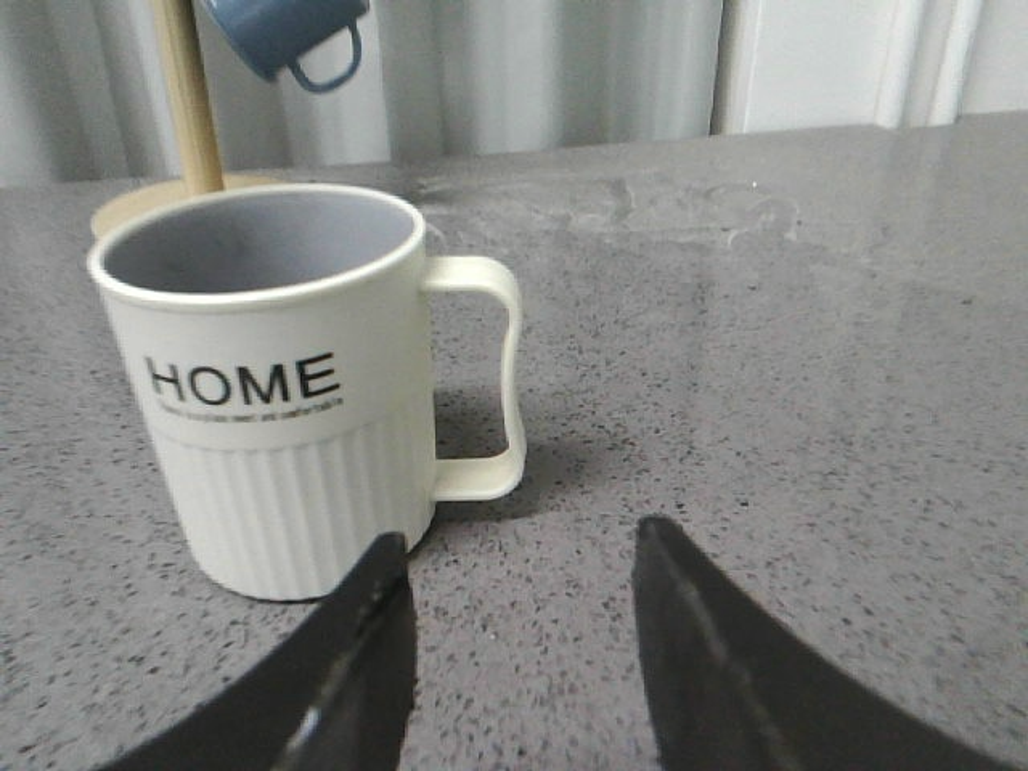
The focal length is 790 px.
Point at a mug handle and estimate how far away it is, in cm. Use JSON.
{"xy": [466, 477], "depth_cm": 25.0}
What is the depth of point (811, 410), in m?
0.306
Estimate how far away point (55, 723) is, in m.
0.192
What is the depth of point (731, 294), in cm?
39.6
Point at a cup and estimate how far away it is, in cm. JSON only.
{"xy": [265, 305], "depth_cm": 17.6}
